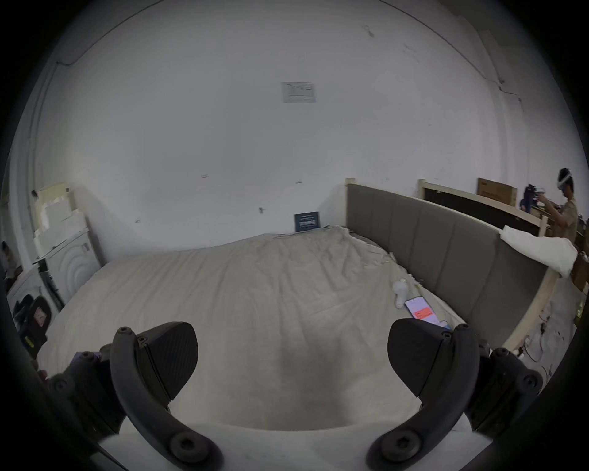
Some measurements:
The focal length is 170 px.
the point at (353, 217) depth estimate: 103.0 centimeters
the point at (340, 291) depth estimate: 55.9 centimeters
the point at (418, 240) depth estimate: 50.8 centimeters
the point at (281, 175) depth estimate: 105.8 centimeters
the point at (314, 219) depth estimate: 119.5 centimeters
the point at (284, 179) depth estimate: 107.1 centimeters
